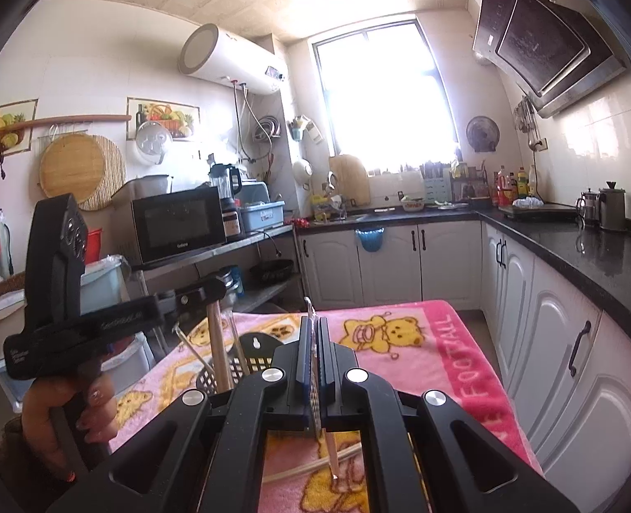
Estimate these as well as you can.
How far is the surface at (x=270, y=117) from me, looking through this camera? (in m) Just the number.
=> 1.87
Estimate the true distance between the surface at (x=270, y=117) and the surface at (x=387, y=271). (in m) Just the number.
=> 1.54
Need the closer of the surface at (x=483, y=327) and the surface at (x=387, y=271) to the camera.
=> surface at (x=483, y=327)
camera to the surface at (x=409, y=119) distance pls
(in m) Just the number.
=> 1.86
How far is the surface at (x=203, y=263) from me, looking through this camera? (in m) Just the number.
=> 1.50
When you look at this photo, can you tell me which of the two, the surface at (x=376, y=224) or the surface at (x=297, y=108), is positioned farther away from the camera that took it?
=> surface at (x=297, y=108)
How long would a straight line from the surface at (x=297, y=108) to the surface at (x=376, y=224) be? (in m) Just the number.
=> 1.44
